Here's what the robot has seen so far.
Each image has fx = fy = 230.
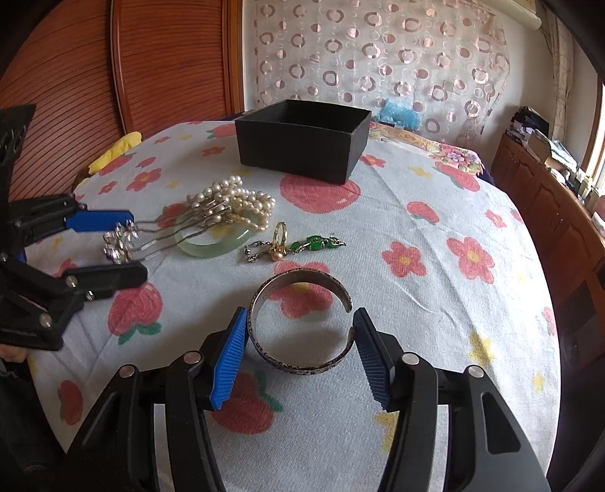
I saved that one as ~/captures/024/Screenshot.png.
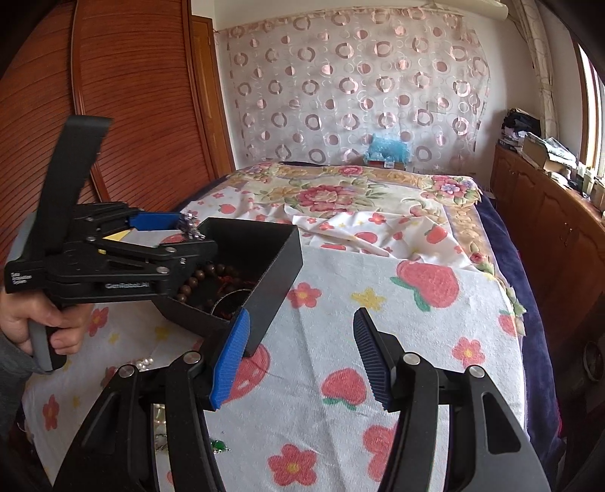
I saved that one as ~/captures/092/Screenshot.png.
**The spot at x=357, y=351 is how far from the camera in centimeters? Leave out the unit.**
18.2

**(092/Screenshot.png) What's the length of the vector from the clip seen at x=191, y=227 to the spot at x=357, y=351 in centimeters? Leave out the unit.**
19.3

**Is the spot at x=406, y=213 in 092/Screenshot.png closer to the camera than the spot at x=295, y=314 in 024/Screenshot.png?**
no

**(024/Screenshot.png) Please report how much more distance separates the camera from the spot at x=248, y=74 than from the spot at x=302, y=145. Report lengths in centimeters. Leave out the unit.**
154.2

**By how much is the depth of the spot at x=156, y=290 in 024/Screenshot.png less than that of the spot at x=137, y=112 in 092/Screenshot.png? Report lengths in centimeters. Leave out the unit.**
56.5

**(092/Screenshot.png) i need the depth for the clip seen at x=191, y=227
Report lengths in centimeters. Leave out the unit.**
21.3

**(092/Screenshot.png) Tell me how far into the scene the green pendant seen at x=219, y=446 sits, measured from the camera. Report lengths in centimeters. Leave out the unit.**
12.2

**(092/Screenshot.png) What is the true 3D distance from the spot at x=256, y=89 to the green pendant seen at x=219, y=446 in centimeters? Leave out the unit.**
230.9

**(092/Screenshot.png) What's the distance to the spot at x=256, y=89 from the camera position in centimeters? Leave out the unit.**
170.0

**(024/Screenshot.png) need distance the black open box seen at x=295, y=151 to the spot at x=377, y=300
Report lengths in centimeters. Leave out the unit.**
16.1

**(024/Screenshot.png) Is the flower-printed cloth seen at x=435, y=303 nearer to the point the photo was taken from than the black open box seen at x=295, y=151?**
yes

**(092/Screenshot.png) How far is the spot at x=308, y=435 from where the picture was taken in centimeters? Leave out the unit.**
13.1

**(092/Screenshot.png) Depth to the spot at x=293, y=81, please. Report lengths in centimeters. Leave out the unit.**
157.8

